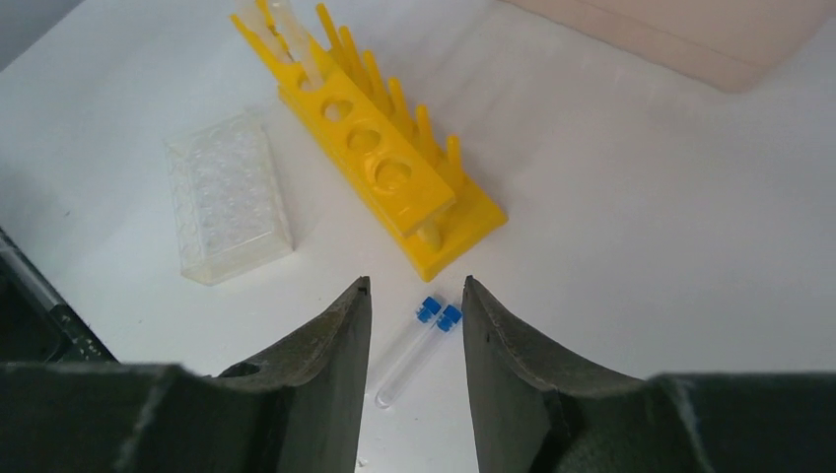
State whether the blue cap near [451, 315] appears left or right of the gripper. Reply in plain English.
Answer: Right, judging by the image.
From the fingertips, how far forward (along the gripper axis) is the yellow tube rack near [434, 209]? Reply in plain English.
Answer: That'd be 8.0 cm.
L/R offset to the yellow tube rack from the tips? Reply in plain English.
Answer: Estimate: 0.9 cm to the right.
